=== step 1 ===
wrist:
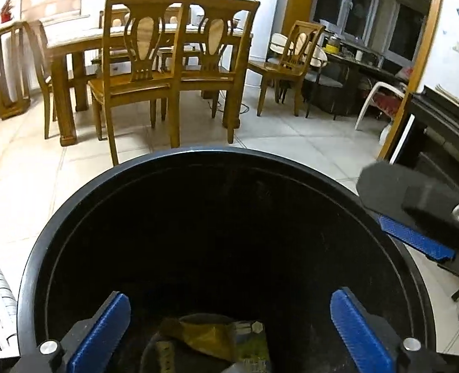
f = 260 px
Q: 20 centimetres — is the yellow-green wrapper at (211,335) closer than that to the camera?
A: nope
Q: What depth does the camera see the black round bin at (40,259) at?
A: Approximately 11.7 centimetres.
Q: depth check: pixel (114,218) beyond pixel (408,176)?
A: yep
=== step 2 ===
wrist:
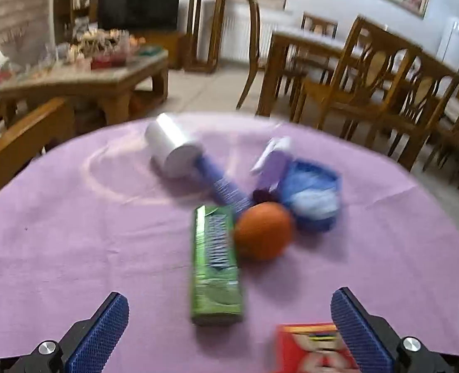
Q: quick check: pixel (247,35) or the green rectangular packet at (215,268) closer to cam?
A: Pretty sure it's the green rectangular packet at (215,268).
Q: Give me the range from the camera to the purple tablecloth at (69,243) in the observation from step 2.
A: Around 15.7 centimetres.
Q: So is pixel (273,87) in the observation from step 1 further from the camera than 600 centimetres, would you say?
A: nope
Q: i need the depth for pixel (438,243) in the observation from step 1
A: Close to 12.0 centimetres.
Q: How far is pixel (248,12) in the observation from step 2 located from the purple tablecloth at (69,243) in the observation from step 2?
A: Somewhere around 350.5 centimetres.
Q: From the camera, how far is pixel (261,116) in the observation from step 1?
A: About 240.8 centimetres.
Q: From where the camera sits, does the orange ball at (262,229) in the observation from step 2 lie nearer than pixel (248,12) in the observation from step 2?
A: yep
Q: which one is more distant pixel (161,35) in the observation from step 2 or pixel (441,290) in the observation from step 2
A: Pixel (161,35) in the observation from step 2 is farther.
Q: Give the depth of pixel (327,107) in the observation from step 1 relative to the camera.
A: I'd say 280.1 centimetres.
